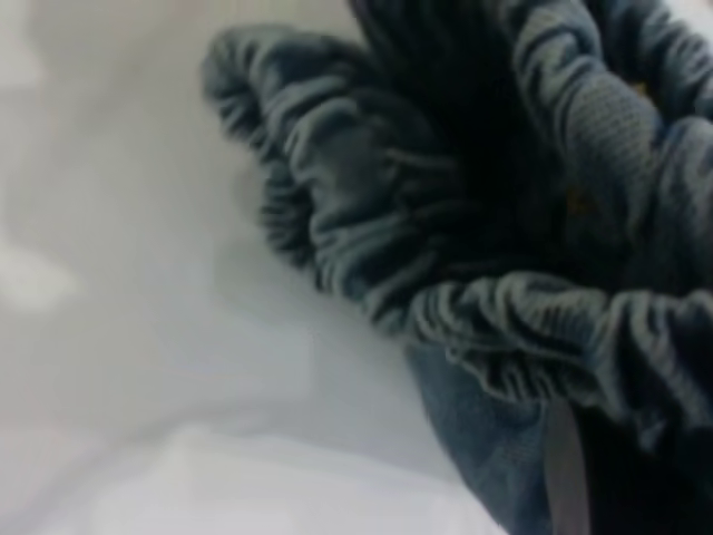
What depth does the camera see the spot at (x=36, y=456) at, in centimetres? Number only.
17.1
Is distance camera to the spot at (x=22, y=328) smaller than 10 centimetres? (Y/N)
N
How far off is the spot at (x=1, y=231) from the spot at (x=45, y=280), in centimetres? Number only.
1.5
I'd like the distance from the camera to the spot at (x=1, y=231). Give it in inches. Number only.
6.6
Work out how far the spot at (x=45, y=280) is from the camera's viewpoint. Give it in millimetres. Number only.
173
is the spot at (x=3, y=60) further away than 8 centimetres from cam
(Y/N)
Y
